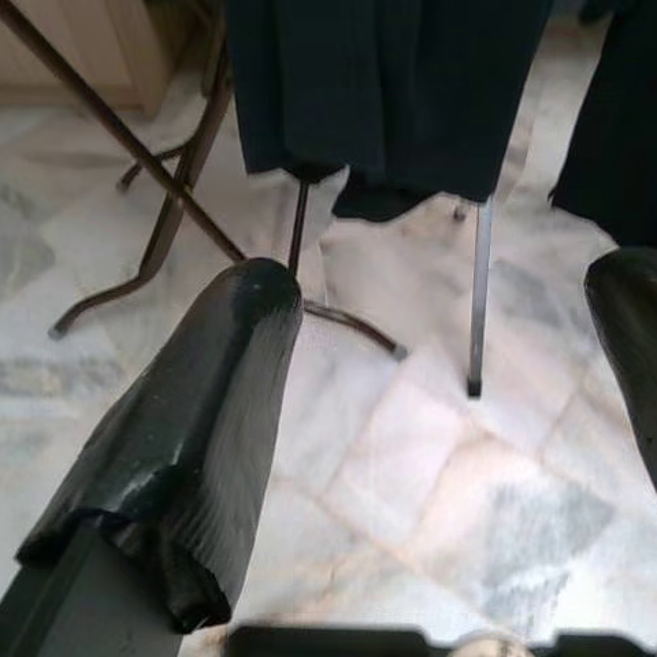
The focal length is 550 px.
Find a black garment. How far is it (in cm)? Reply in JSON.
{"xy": [390, 89], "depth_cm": 31.9}
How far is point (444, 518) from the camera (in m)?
0.811
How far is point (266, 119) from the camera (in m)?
0.356
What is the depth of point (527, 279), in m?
1.104
